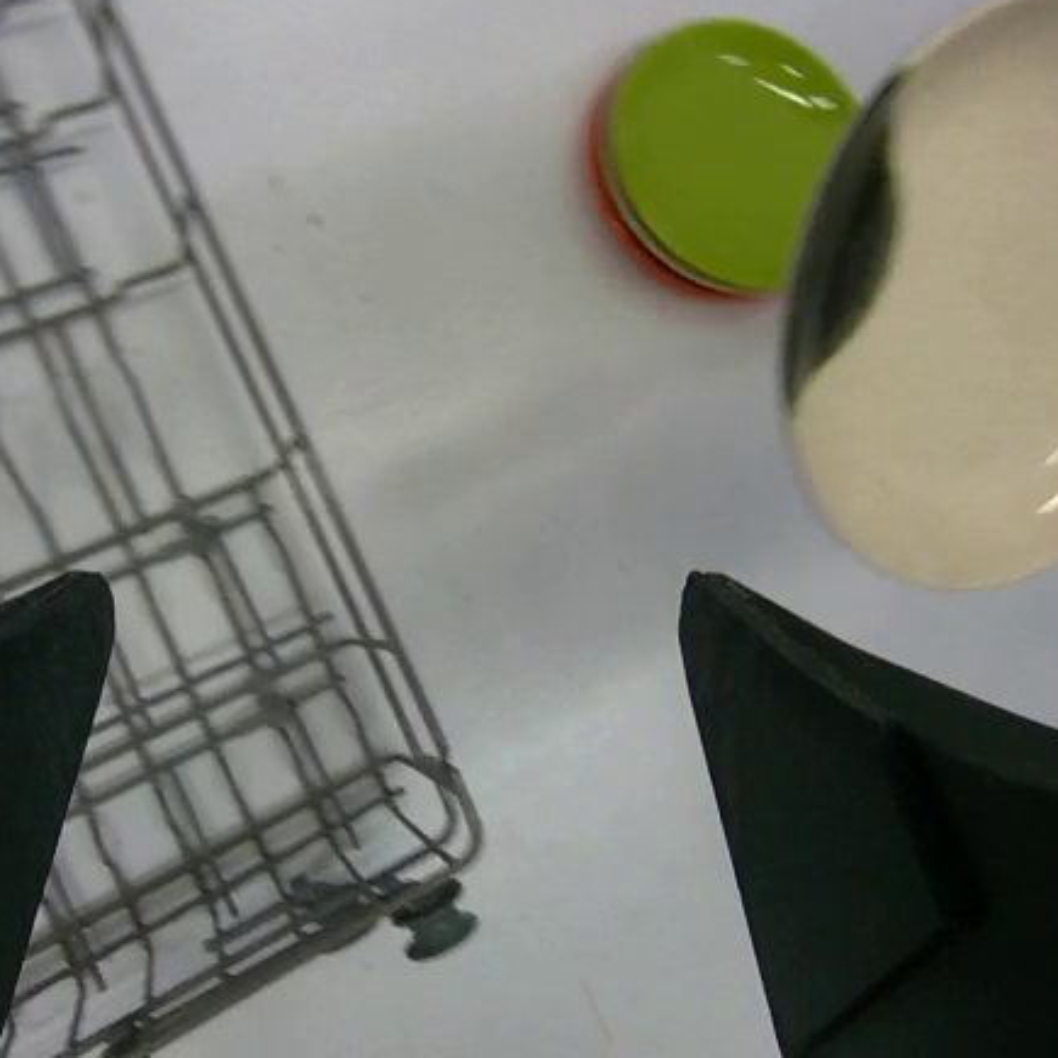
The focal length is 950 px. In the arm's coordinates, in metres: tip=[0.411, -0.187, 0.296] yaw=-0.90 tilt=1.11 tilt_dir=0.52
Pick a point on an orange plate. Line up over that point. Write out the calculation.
Orange plate: pixel (621, 224)
Going straight down, the gripper lands at: (234, 648)
Gap right in the image: about 0.185 m
Gap up in the image: about 0.212 m
Image right, in the arm's axes = (cos(yaw), sin(yaw)) = (cos(-0.90), sin(-0.90)) = (0.622, -0.783)
Image up, in the arm's axes = (-sin(yaw), cos(yaw)) = (0.783, 0.622)
Move = gap right * image right + gap up * image up = 0.185 * (0.622, -0.783) + 0.212 * (0.783, 0.622) = (0.281, -0.013) m
New position = tip + move = (0.411, -0.187) + (0.281, -0.013) = (0.692, -0.200) m
Length of the move = sqrt(0.281^2 + (-0.013)^2) = 0.281 m
Lined up already (within 0.02 m)? 0.281 >= 0.02, so no
